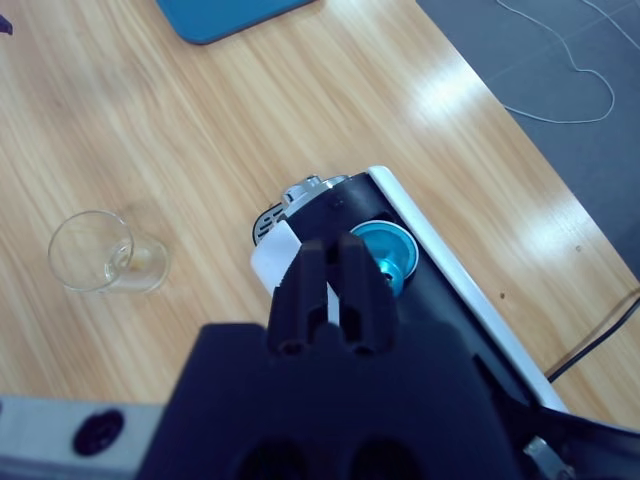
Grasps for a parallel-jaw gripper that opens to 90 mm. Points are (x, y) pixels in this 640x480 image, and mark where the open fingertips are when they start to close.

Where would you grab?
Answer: [[124, 305], [139, 223]]

